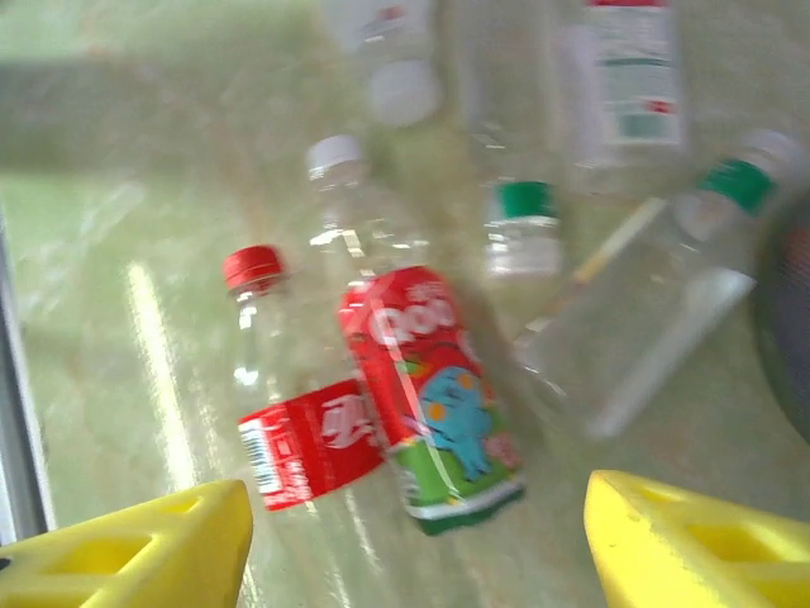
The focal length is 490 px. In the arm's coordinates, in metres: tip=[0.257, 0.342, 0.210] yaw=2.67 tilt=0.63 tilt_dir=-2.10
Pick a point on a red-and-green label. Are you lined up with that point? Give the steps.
Red-and-green label: at (429, 394)
Where the gripper would land if lowered straight down: (406, 444)
Gap right in the image ≈ 0.011 m
Gap up in the image ≈ 0.022 m
Image right, in the arm's axes = (cos(yaw), sin(yaw)) = (cos(2.67), sin(2.67)) = (-0.891, 0.454)
Image up, in the arm's axes = (-sin(yaw), cos(yaw)) = (-0.454, -0.891)
Move = gap right × image right + gap up × image up = 0.011 × (-0.891, 0.454) + 0.022 × (-0.454, -0.891) = (-0.020, -0.015) m
Target = tip + move = (0.257, 0.342) + (-0.020, -0.015) = (0.237, 0.327) m
Length of the move = √((-0.020)² + (-0.015)²) = 0.025 m
Lined up (within 0.02 m)? 0.025 ≥ 0.02, so no
